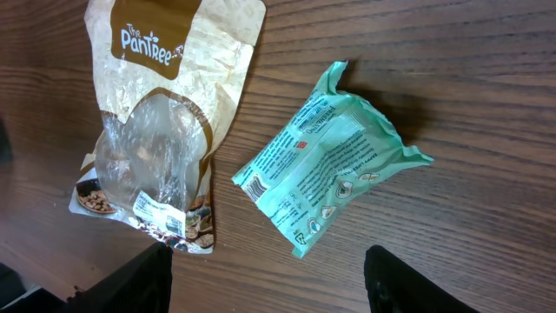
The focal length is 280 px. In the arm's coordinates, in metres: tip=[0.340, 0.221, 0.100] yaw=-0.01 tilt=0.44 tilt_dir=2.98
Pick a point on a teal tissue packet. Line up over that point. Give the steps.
Teal tissue packet: at (336, 151)
Where the gripper would land: (330, 176)
Error right in the image ≈ 0.002 m
Error up in the image ≈ 0.014 m
Image right, in the arm's axes = (cos(yaw), sin(yaw)) = (cos(-0.01), sin(-0.01)) = (1.000, -0.010)
Image up, in the arm's axes = (-sin(yaw), cos(yaw)) = (0.010, 1.000)
Move = error right × image right + error up × image up = 0.002 × (1.000, -0.010) + 0.014 × (0.010, 1.000) = (0.002, 0.014) m
New position = tip + move = (0.340, 0.221) + (0.002, 0.014) = (0.342, 0.235) m
Distance to move = √(0.002² + 0.014²) = 0.014 m
Lined up before the move (within 0.02 m)? 0.014 < 0.02, so yes
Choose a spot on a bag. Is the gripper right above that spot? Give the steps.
Bag: at (172, 46)
Where the gripper would land: (330, 176)
Error right in the image ≈ -0.116 m
Error up in the image ≈ 0.067 m
Image right, in the arm's axes = (cos(yaw), sin(yaw)) = (cos(-0.01), sin(-0.01)) = (1.000, -0.010)
Image up, in the arm's axes = (-sin(yaw), cos(yaw)) = (0.010, 1.000)
Move = error right × image right + error up × image up = -0.116 × (1.000, -0.010) + 0.067 × (0.010, 1.000) = (-0.115, 0.068) m
New position = tip + move = (0.340, 0.221) + (-0.115, 0.068) = (0.225, 0.289) m
Distance to move = √((-0.115)² + 0.068²) = 0.134 m
Lined up (within 0.02 m)? 0.134 ≥ 0.02, so no
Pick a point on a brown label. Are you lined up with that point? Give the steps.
Brown label: at (149, 22)
Where the gripper would land: (330, 176)
Error right in the image ≈ -0.136 m
Error up in the image ≈ 0.083 m
Image right, in the arm's axes = (cos(yaw), sin(yaw)) = (cos(-0.01), sin(-0.01)) = (1.000, -0.010)
Image up, in the arm's axes = (-sin(yaw), cos(yaw)) = (0.010, 1.000)
Move = error right × image right + error up × image up = -0.136 × (1.000, -0.010) + 0.083 × (0.010, 1.000) = (-0.135, 0.084) m
New position = tip + move = (0.340, 0.221) + (-0.135, 0.084) = (0.205, 0.305) m
Distance to move = √((-0.135)² + 0.084²) = 0.159 m
Lined up (within 0.02 m)? 0.159 ≥ 0.02, so no
